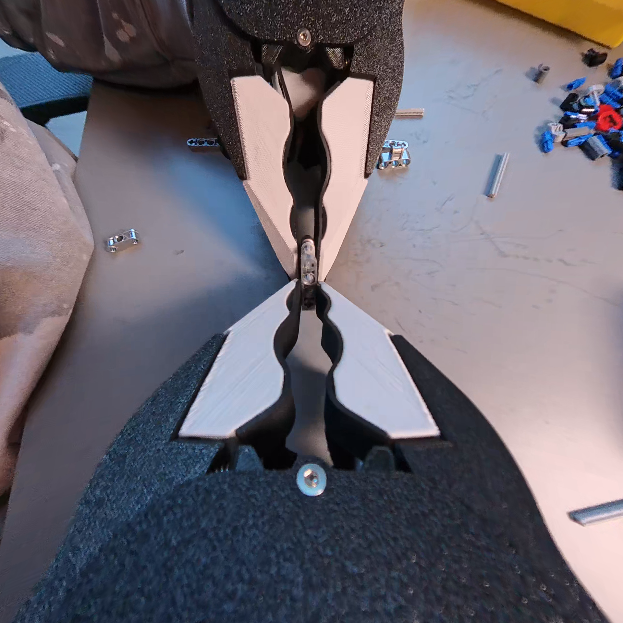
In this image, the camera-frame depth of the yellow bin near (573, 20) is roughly 0.221 meters.
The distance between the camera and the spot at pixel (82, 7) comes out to 0.180 meters.
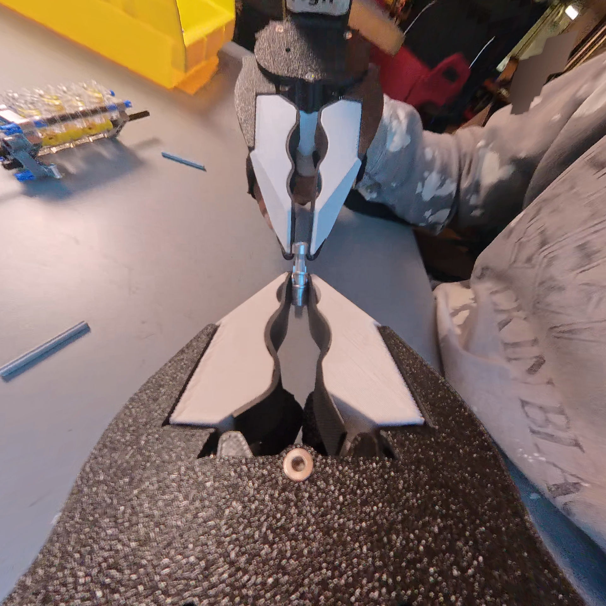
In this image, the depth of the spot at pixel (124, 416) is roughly 0.066 meters.
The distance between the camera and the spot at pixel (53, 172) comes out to 0.178 meters.
